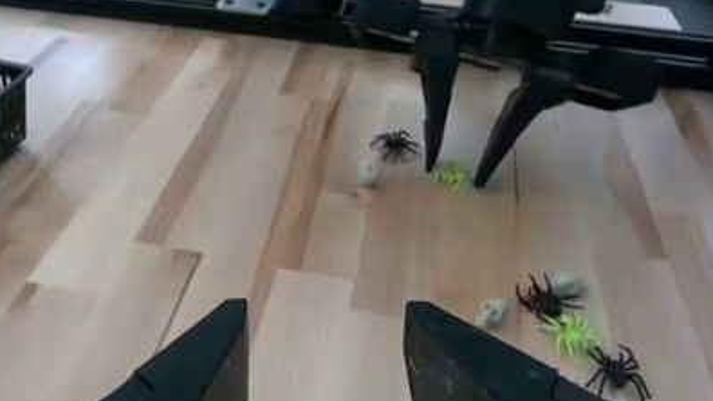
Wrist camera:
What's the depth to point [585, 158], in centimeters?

43.9 cm

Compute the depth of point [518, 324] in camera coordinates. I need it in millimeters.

316 mm

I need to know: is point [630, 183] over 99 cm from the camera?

no

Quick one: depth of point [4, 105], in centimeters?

34.6 cm

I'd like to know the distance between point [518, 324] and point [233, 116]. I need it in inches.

9.8 in

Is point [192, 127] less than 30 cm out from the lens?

no

